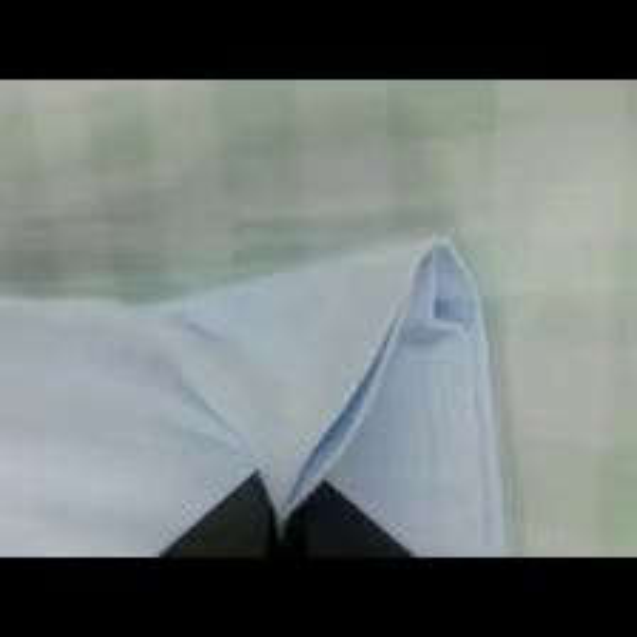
is the point at <527, 200> further away than 53 cm from cam
Answer:
No
So how far away from us is the point at <510, 413> in this picture in centimeters?
Answer:
Roughly 26.3 cm
I'd like the distance from the camera to the point at <541, 419>. [centimeters]
Answer:
Roughly 25.7 cm
